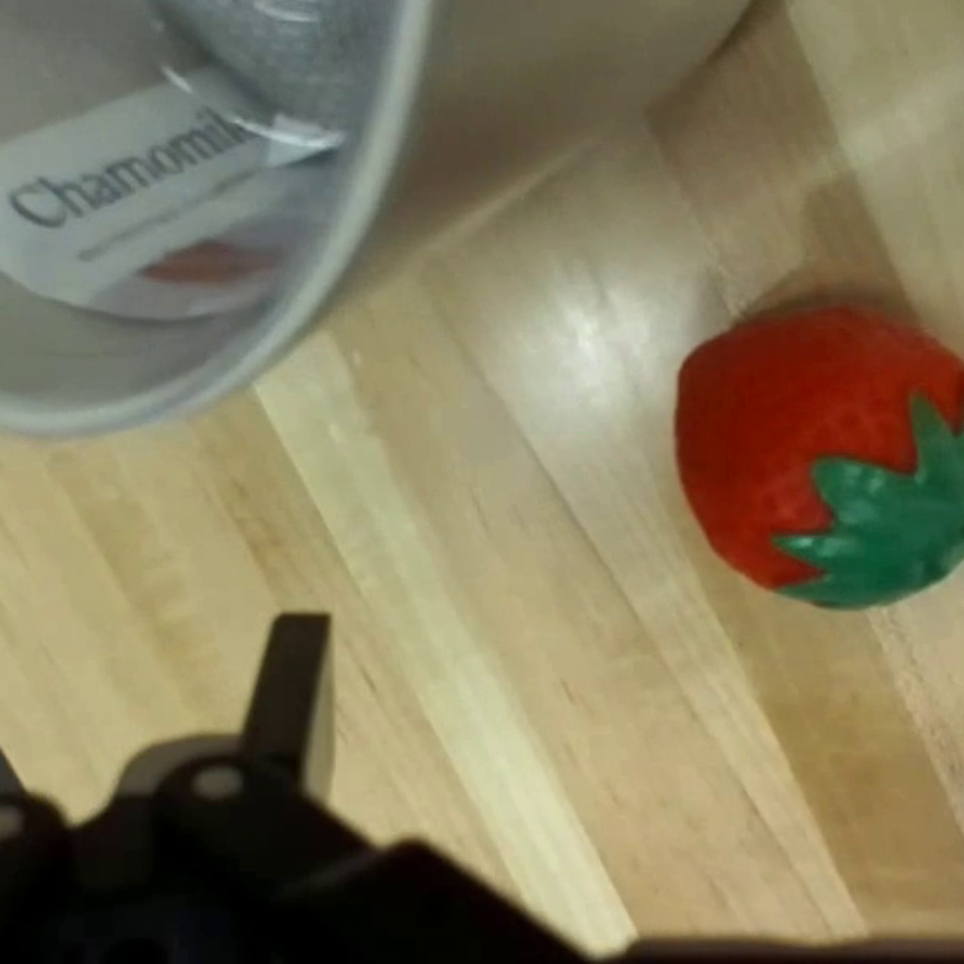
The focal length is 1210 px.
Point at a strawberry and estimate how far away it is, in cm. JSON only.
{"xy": [834, 414], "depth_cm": 16.6}
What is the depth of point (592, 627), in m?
0.244
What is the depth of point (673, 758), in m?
0.247
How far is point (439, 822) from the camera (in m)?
0.292
